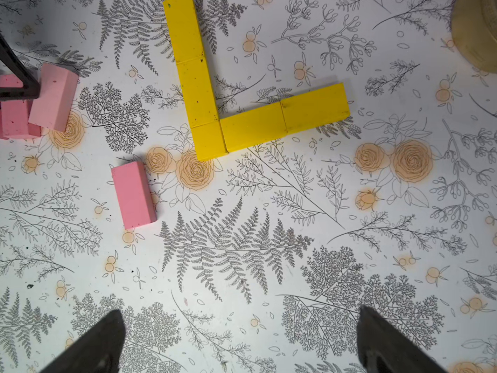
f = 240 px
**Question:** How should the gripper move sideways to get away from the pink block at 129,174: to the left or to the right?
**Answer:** Right

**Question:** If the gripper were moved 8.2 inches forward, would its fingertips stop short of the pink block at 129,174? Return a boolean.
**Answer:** False

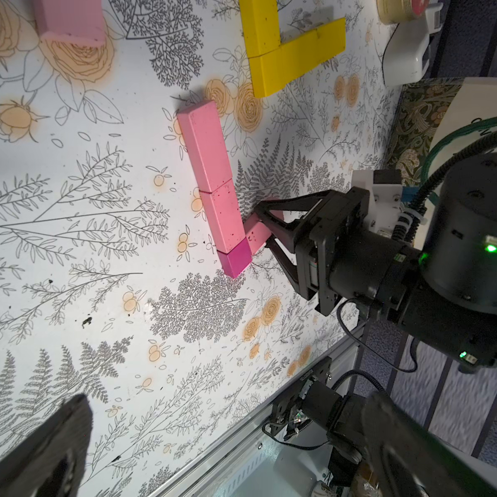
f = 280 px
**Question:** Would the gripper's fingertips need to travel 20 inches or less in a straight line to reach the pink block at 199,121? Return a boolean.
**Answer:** True

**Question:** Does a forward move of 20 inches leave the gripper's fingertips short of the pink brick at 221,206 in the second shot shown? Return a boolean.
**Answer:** False

